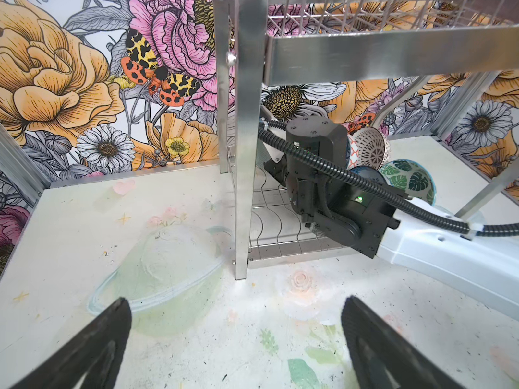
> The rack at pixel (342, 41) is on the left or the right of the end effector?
right
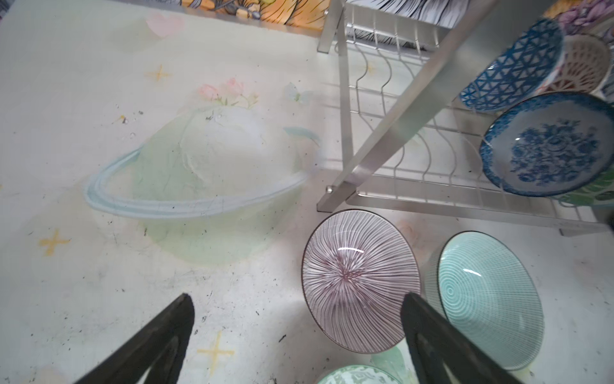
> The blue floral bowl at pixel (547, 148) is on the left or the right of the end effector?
right
